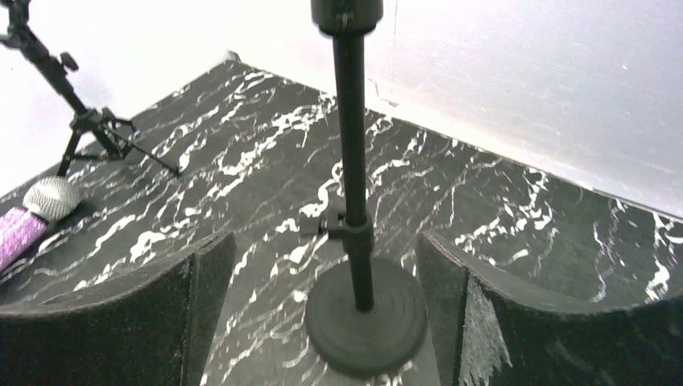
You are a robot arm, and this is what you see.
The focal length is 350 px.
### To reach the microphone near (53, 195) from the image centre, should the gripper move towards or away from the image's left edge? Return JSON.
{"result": "towards"}

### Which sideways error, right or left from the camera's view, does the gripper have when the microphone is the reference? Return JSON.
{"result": "right"}

